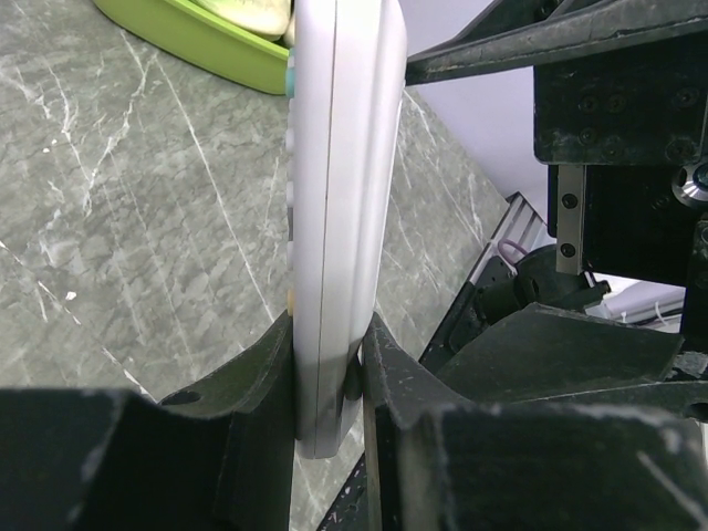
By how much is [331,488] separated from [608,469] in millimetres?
369

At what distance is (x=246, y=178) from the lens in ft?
1.423

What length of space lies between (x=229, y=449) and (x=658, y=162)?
5.69 inches

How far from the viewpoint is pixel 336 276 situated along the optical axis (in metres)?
0.093

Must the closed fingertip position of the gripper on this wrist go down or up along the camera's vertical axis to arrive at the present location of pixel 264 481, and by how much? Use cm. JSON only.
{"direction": "down", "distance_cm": 2.4}

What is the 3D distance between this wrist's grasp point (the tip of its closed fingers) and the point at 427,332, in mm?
362

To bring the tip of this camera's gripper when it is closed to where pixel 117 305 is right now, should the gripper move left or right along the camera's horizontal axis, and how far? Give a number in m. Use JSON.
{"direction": "left", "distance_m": 0.168}

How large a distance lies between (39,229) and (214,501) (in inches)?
12.89

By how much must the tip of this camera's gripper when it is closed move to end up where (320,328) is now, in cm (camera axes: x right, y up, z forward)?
(-0.2, 0.4, -4.9)

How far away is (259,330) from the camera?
14.83 inches

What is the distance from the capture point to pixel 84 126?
35.8 cm

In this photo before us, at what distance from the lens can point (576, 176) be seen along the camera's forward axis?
0.157 m

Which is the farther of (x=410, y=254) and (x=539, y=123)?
(x=410, y=254)

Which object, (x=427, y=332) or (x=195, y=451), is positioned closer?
(x=195, y=451)

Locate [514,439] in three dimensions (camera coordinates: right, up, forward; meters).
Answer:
(0.012, -0.013, 0.032)

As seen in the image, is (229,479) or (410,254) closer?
(229,479)

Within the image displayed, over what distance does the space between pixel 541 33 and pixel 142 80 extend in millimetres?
420

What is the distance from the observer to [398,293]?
0.492 metres

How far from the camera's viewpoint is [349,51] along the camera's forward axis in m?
0.069

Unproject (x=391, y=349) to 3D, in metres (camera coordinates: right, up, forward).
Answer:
(0.009, -0.020, 0.107)

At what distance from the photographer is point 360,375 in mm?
117

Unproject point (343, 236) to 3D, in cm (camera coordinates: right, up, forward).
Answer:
(-0.2, 0.6, 8.7)

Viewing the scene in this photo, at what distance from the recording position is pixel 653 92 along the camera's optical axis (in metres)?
0.126

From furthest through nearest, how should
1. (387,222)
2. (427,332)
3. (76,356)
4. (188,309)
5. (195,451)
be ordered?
(387,222) > (427,332) > (188,309) > (76,356) > (195,451)

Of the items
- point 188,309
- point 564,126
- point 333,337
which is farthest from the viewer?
point 188,309

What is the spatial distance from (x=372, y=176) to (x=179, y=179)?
1.147ft

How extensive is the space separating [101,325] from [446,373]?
270mm
